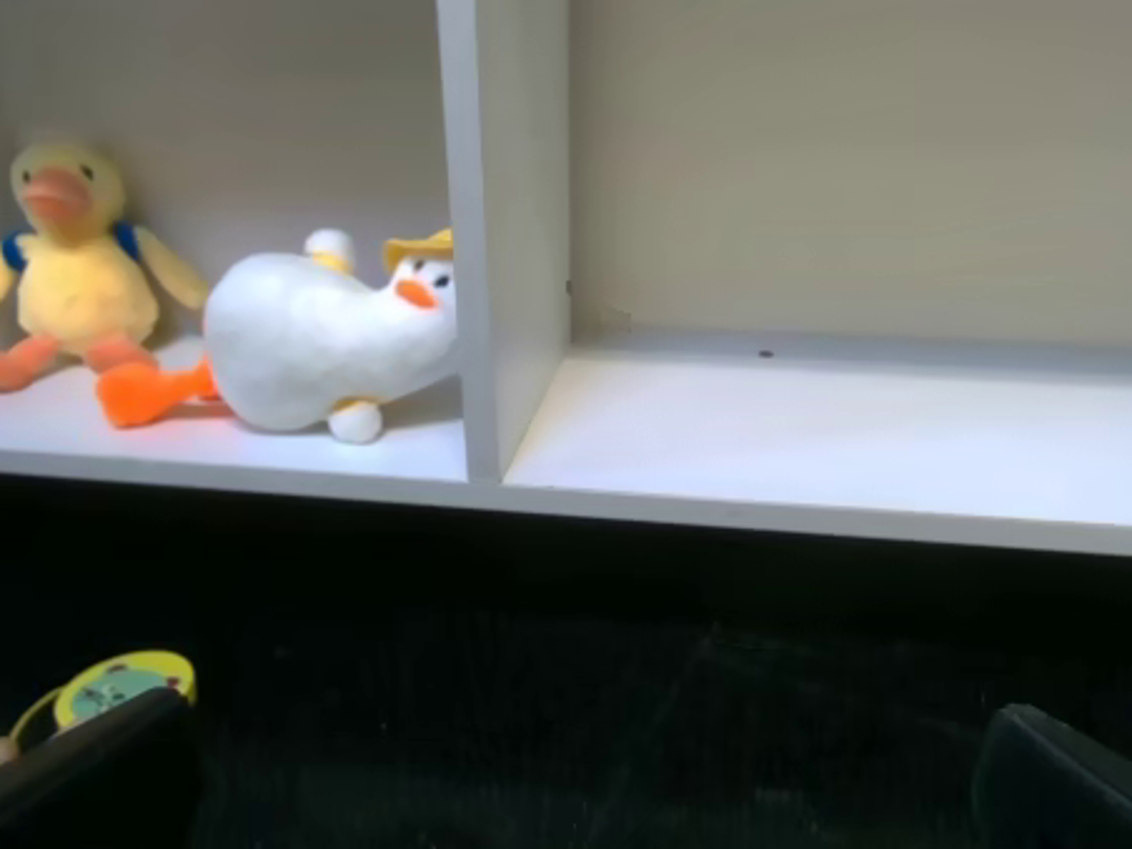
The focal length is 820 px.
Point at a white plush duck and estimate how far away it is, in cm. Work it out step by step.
Position in the image: (324, 346)
Opposite edges: (276, 254), (276, 429)
Apparent size = 429 − 254 = 175 px
True size ≈ 7.4 cm
Depth = focal length × true size / apparent size = 820 × 7.4 / 175 = 34.7 cm
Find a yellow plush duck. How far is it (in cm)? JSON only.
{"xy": [78, 259], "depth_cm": 41.7}
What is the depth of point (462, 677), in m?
0.35
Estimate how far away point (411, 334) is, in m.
0.34
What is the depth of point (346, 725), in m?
0.33
